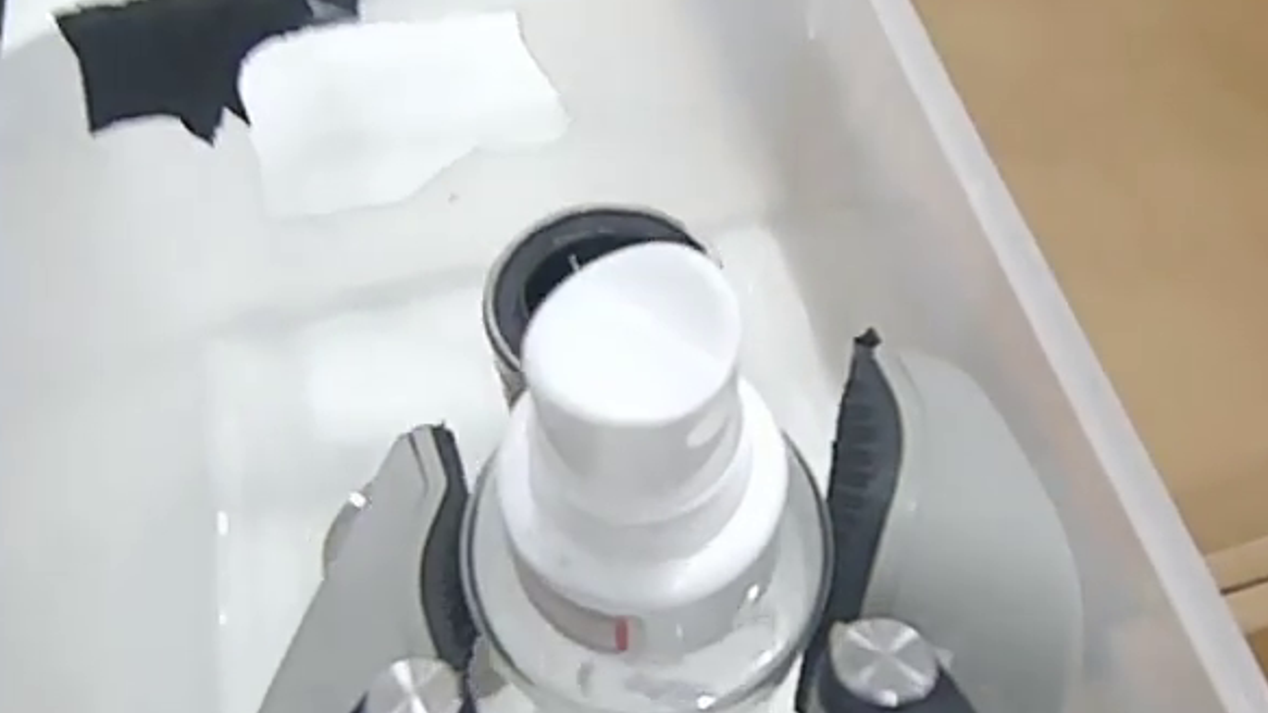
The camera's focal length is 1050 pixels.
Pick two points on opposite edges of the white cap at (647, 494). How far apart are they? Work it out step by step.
Physical size ≈ 3.6 cm
Endpoints: (574, 275), (697, 642)
Apparent size = √((697 − 574)² + (642 − 275)²) = 387 px
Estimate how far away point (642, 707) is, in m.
0.102
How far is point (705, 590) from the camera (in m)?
0.094
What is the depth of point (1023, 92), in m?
0.336
